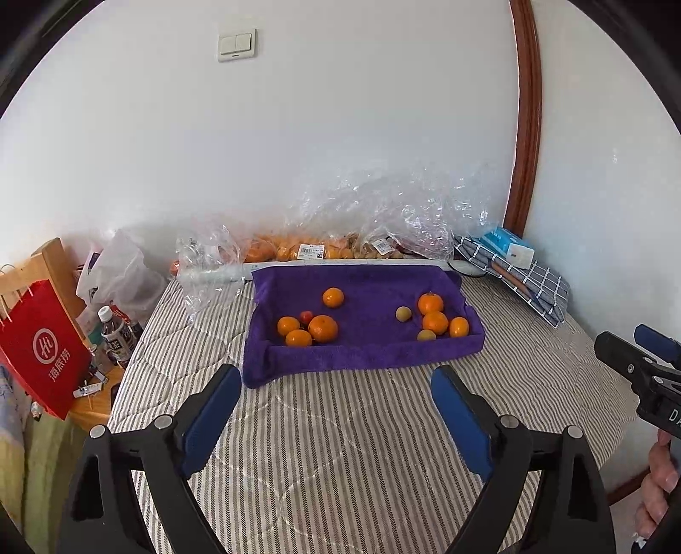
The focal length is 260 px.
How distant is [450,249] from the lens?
1.677 feet

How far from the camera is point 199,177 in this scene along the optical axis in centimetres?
51.0

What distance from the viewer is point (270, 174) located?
1.770 ft

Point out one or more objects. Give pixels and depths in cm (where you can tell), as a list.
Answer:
- red paper bag (43, 345)
- purple towel (366, 354): 32.7 cm

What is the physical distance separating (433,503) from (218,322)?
403mm

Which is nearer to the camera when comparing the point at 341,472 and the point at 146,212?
the point at 341,472

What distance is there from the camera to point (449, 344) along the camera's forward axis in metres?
0.336

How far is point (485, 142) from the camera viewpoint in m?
0.556

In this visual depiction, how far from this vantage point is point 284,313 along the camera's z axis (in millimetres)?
420

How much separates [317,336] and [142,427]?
0.911ft

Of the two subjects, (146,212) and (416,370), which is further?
(146,212)

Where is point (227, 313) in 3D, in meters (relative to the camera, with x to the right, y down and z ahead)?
(-0.189, 0.030, 0.427)

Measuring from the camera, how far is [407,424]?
270 millimetres

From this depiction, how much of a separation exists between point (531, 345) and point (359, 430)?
13.56 inches

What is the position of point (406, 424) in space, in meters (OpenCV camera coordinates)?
(0.081, 0.149, 0.270)

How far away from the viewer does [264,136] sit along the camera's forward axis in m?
0.489

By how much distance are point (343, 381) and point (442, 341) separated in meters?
0.145

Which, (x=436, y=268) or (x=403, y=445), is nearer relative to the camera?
(x=403, y=445)
